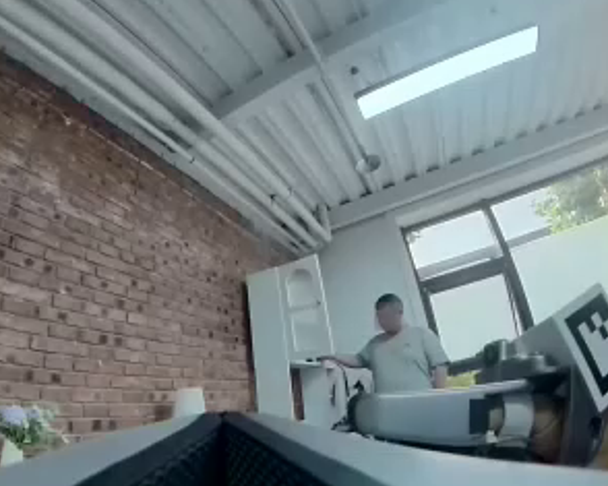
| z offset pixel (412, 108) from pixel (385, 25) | 0.8 meters |
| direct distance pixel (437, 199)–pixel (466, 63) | 1.7 meters |
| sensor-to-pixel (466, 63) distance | 1.6 meters |
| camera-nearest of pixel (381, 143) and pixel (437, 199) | Pixel (381, 143) |
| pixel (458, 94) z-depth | 2.4 meters |
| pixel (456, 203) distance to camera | 3.3 meters |
